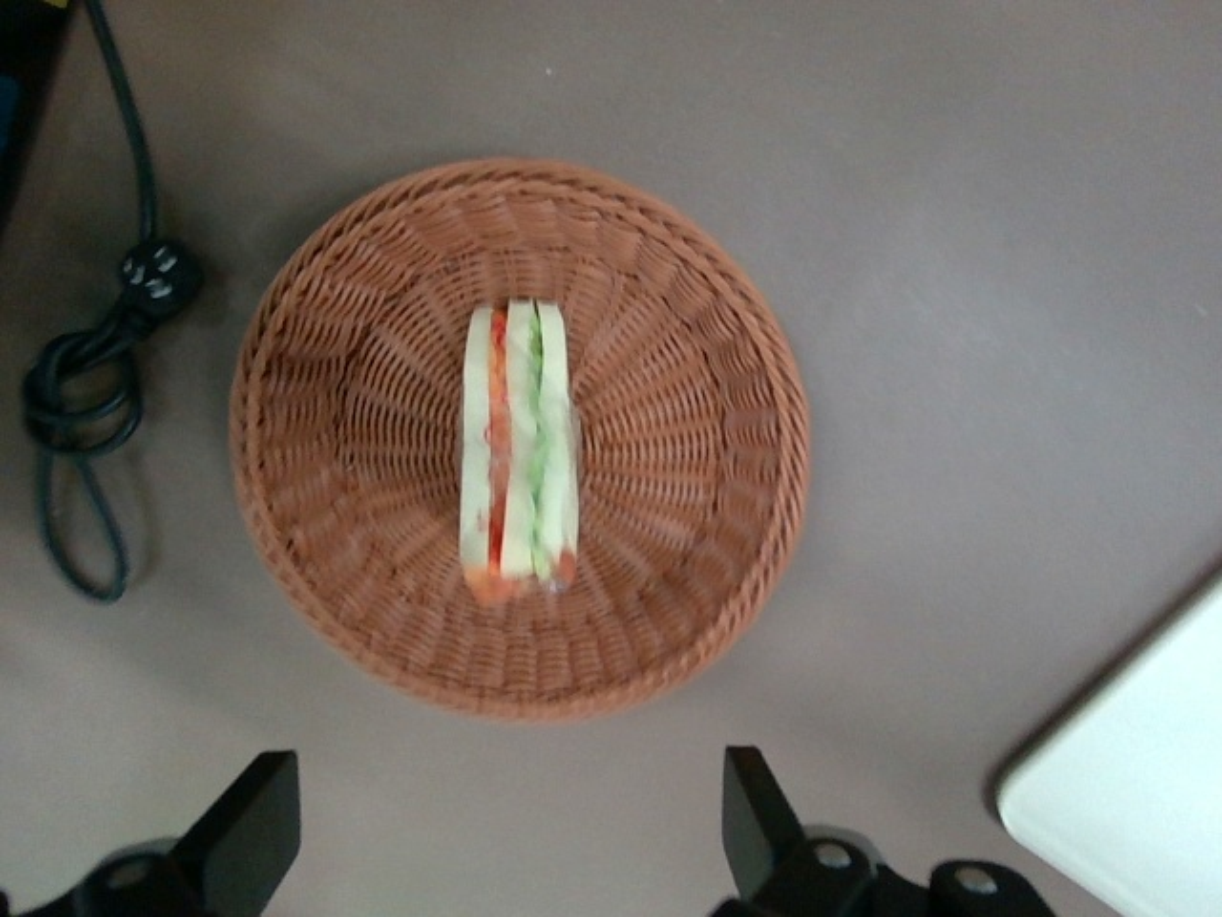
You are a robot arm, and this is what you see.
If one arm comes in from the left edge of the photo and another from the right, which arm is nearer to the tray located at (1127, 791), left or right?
right

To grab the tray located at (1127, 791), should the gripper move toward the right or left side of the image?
right

